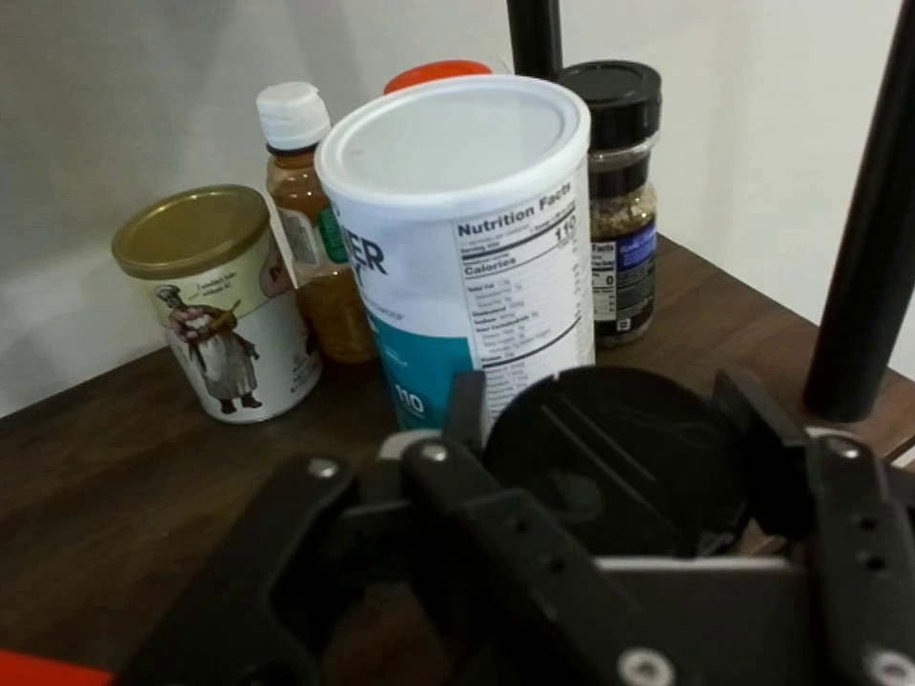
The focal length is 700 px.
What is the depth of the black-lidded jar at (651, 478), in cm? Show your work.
True size: about 5.4 cm
Edges: (532, 386), (735, 543)
Size in pixels = sqrt((735 - 532)^2 + (543 - 386)^2) = 257 px
Distance from the camera = focal length * true size / size in pixels = 700 * 5.4 / 257 = 14.7 cm
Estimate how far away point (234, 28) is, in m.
0.454
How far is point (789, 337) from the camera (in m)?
0.357
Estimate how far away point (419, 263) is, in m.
0.243
